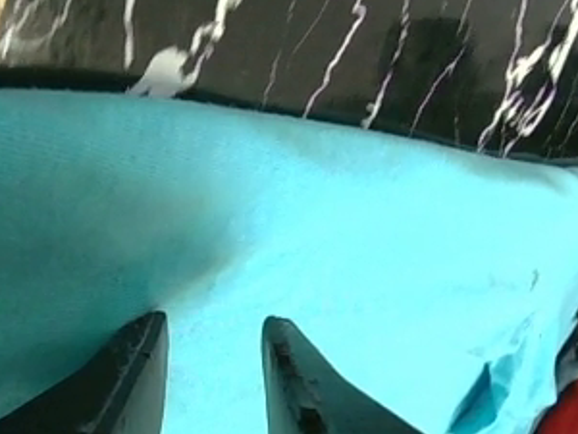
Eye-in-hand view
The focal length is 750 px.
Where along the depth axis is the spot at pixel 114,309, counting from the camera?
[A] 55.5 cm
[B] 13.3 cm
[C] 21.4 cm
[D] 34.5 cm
B
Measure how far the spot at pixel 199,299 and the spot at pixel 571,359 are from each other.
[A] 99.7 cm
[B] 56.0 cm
B
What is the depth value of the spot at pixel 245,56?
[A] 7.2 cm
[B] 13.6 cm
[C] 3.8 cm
B
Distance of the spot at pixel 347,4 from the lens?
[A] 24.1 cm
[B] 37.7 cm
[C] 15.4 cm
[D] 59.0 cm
C
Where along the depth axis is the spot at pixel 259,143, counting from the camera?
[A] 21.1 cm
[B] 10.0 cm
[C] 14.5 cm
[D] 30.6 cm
C
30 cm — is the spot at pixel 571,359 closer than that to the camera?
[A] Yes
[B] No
B
